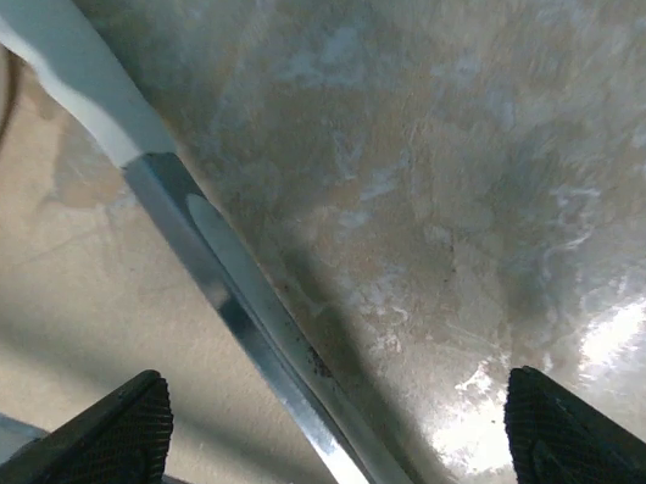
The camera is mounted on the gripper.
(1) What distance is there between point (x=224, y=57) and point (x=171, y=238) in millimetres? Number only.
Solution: 48
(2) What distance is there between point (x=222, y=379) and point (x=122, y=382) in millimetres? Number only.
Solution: 35
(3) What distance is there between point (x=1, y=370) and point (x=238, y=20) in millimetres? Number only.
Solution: 138
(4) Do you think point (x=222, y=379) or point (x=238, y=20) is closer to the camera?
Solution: point (x=238, y=20)
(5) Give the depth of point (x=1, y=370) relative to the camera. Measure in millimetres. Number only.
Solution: 161
